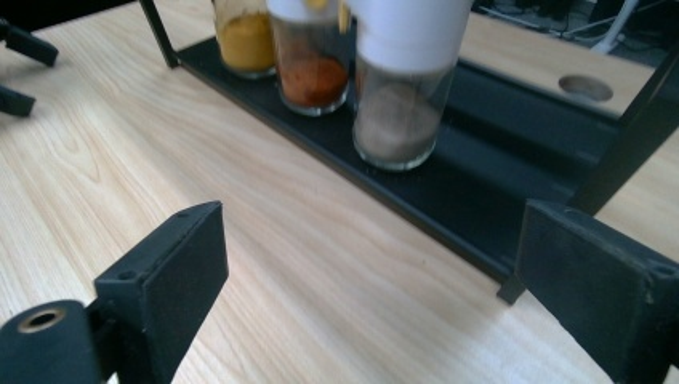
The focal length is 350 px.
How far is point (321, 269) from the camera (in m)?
0.218
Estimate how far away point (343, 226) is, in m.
0.239
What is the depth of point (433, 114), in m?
0.218
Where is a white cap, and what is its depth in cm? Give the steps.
Position in the image: (410, 29)
Edges: (359, 36), (462, 36)
Size in the image = 462 − 359 = 103 px
Physical size ≈ 5.4 cm
Depth = focal length × physical size / size in the image = 350 × 5.4 / 103 = 18.3 cm
